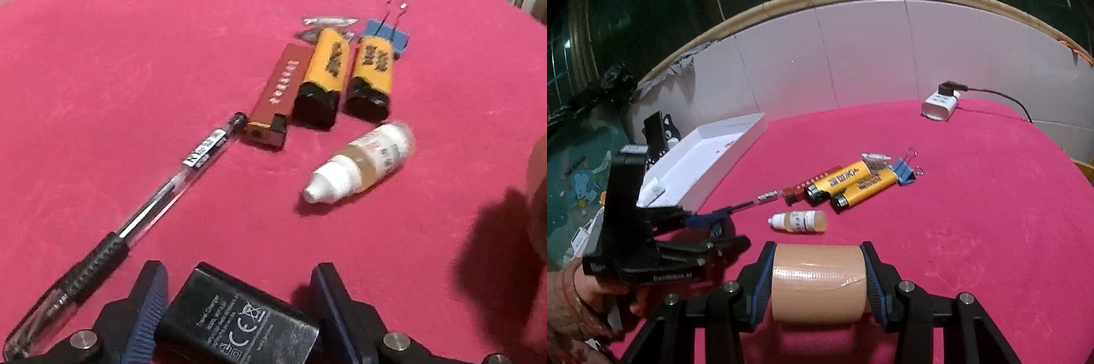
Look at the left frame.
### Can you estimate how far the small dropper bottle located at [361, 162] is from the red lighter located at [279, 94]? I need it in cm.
5.7 centimeters

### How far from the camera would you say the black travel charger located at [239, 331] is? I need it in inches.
3.7 inches

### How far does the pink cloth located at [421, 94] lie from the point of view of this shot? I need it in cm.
20.2 centimeters

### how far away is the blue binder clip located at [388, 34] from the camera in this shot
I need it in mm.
228 millimeters

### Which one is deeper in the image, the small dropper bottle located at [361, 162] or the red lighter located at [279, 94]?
the red lighter

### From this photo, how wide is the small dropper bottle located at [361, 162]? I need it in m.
0.020 meters

